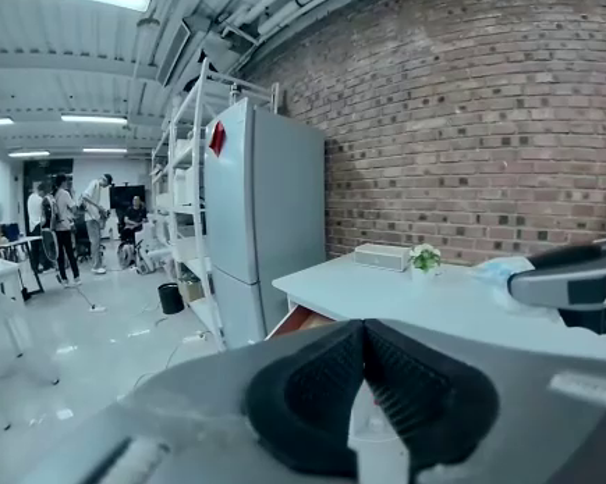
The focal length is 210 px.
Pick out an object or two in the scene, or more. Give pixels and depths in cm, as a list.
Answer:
- drawer (291, 323): 89.5 cm

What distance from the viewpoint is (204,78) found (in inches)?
43.09

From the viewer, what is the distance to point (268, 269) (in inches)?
41.45

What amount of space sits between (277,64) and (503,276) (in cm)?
214.8

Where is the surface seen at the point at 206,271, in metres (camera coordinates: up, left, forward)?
(-0.200, 0.625, 1.376)

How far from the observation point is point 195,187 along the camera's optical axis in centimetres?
124.2

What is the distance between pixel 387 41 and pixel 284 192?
41.63 inches

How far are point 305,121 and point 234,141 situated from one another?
681mm

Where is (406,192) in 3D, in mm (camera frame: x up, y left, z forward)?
(242, -508, 935)

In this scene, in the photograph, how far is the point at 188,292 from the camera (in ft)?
6.177

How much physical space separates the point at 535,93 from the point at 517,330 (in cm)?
92.9

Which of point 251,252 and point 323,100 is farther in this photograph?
point 323,100

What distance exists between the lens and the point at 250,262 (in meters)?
0.976

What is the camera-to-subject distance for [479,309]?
1.567 feet

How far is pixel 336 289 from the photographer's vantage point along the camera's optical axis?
75.3cm

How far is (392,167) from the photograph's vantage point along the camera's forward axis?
0.959m

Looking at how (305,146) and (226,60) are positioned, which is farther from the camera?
(226,60)

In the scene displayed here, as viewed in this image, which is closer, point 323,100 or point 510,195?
point 510,195
